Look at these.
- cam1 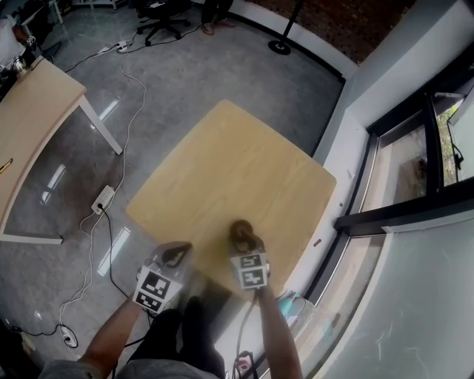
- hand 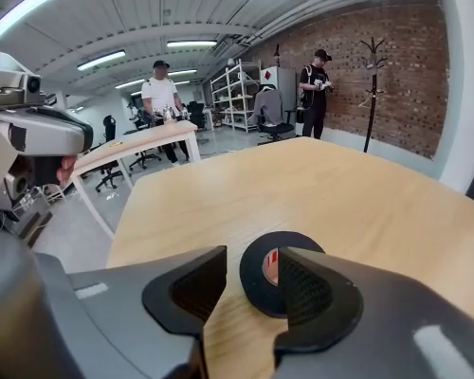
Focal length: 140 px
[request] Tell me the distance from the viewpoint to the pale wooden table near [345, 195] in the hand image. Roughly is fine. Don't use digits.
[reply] twenty centimetres
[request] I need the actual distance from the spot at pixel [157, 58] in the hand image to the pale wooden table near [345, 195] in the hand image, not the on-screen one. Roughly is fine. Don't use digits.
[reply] six hundred twenty-two centimetres
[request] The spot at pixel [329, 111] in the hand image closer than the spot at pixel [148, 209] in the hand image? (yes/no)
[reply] no
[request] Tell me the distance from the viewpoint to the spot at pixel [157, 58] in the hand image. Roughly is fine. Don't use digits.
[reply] three hundred forty-six centimetres
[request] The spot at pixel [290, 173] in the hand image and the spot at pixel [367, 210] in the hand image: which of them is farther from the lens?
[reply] the spot at pixel [290, 173] in the hand image
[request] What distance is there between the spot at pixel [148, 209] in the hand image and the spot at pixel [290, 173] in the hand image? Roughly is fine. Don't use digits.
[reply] twenty-eight centimetres
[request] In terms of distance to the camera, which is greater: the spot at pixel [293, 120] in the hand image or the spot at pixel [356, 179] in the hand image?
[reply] the spot at pixel [293, 120] in the hand image
